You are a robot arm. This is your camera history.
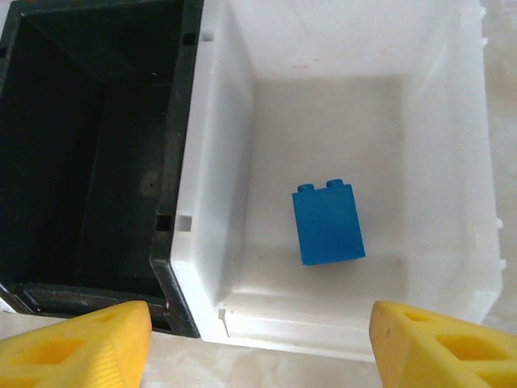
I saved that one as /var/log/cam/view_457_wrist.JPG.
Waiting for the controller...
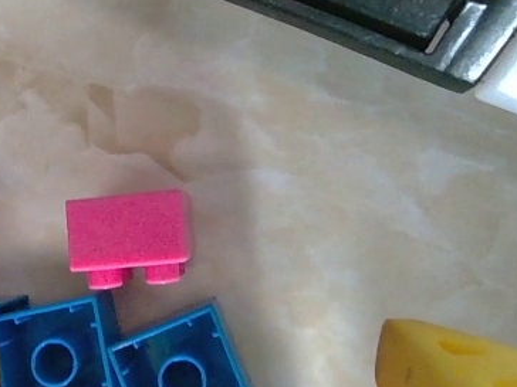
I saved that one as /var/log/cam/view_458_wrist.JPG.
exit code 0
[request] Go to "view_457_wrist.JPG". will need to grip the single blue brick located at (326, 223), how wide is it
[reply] Approx. 3.2cm
